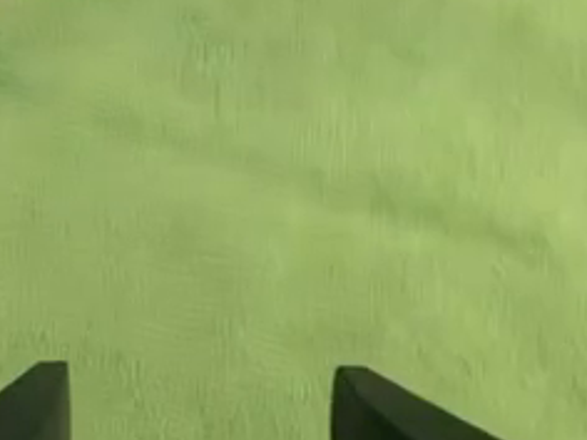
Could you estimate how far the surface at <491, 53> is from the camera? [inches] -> Roughly 9.3 in
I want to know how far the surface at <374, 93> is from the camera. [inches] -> Roughly 8.6 in
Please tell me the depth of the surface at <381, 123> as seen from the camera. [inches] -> Roughly 8.5 in
